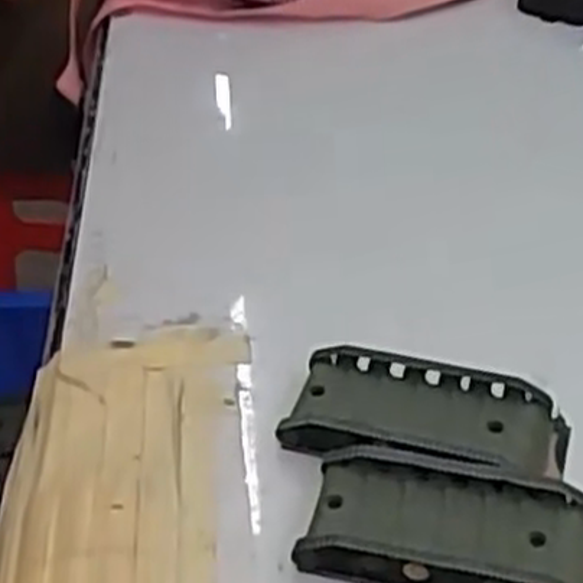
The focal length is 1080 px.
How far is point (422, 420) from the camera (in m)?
0.38
